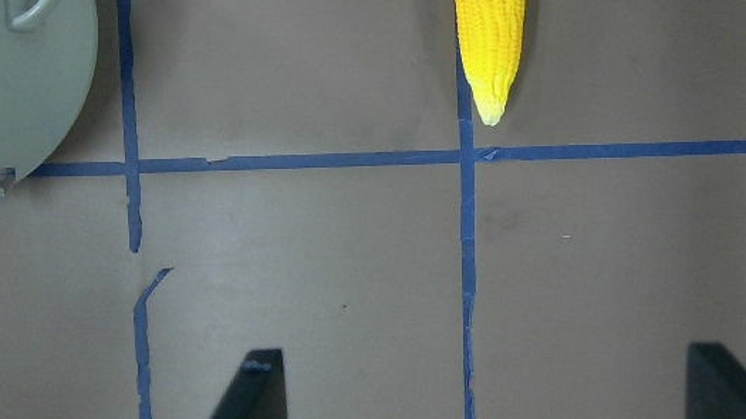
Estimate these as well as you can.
**In the wrist camera image, what side-to-side and up-down translation aligns the tool tip with the pot at (39, 73) (millimeters)? A rough figure will do. Format: JSON Count left and down as positive.**
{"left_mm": 243, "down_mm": -64}

**Teleop check — nudging the hand 510 mm forward, would it still be short of the pot at (39, 73)? Format: JSON**
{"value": false}

